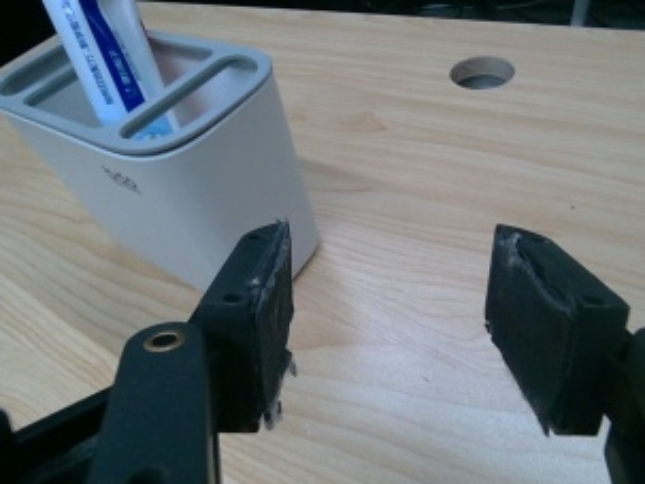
Please determine whether the spot at <473, 465> is closer to the camera than the spot at <552, 367>. Format: JSON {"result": false}
How far does the spot at <284, 201> lie from the point of view of this shot in millimeters? Format: JSON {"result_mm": 226}
What is the depth value of the spot at <24, 28> in millimeters? Format: JSON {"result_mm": 731}
What distance is the spot at <607, 184> from the camera at in millimeters? Format: JSON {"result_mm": 259}
What is the depth value of the spot at <424, 318> in millimeters? Format: JSON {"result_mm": 229}
What's the distance from my viewpoint to the spot at <407, 404> in millimeters? Format: JSON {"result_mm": 204}
